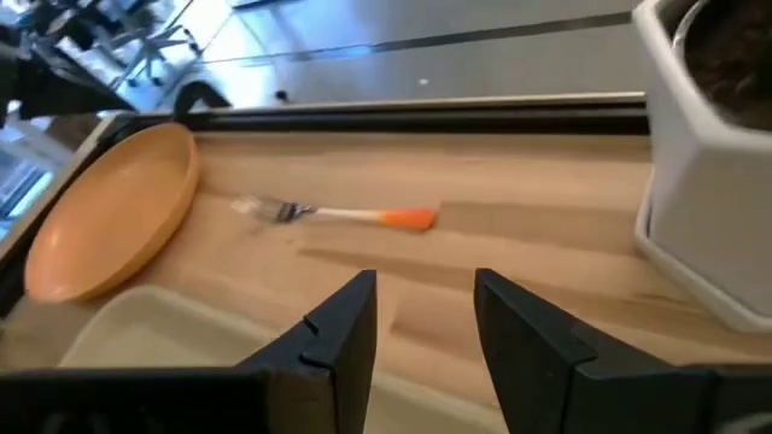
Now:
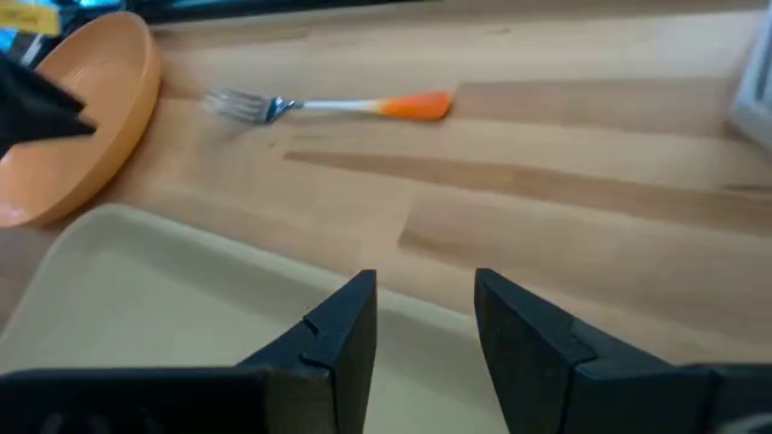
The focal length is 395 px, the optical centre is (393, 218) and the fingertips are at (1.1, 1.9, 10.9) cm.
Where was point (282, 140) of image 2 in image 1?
[298, 238]
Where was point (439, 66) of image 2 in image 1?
[426, 187]
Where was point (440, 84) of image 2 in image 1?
[427, 201]
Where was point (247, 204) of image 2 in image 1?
[264, 291]
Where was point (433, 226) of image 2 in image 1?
[418, 317]
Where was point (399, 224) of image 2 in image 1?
[391, 314]
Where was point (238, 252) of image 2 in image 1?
[256, 334]
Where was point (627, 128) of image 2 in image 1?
[566, 245]
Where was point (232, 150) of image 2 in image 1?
[255, 243]
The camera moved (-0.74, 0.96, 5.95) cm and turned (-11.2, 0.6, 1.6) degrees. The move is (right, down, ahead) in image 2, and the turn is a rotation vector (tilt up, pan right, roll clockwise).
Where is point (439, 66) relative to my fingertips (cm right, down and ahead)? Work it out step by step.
Match in image 1: (426, 187)
Lens distortion: small
Corrected for the turn = (426, 187) rotated by (11.2, -0.6, -1.6) degrees = (421, 106)
Disparity in y = 106 − 66 = 40 px
Pixels from centre = 106 − 218 = -112 px
Depth = (focal length × move down − pixels from centre × move ahead) / disparity = (395 × 0.96 − (-112) × 5.95) / 40 = (379.2 − (-666.4)) / 40 = 1045.6 / 40 = 26.1 cm
Right of the camera = (x − centre x) × depth / focal length = (439 − 393) × 26.1 / 395 = 3.0 cm
Down from the camera = (y − centre y) × depth / focal length = (66 − 218) × 26.1 / 395 = -10.0 cm
From the fingertips = (right, down, depth) − fingertips = (3.0, -10.0, 26.1) − (1.1, 1.9, 10.9) = (1.9, -11.9, 15.2) cm
Between the fingers? no
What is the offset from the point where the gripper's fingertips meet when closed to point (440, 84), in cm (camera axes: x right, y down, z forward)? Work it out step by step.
Match in image 1: (427, 201)
Lens distortion: small
Corrected for the turn = (427, 201) rotated by (11.2, -0.6, -1.6) degrees = (422, 121)
Disparity in y = 121 − 84 = 37 px
Pixels from centre = 121 − 218 = -97 px
Depth = (focal length × move down − pixels from centre × move ahead) / disparity = (395 × 0.96 − (-97) × 5.95) / 37 = (379.2 − (-577.15)) / 37 = 956.35 / 37 = 25.8 cm
Right of the camera = (x − centre x) × depth / focal length = (440 − 393) × 25.8 / 395 = 3.1 cm
Down from the camera = (y − centre y) × depth / focal length = (84 − 218) × 25.8 / 395 = -8.8 cm
From the fingertips = (right, down, depth) − fingertips = (3.1, -8.8, 25.8) − (1.1, 1.9, 10.9) = (2.0, -10.7, 14.9) cm
Between the fingers? no
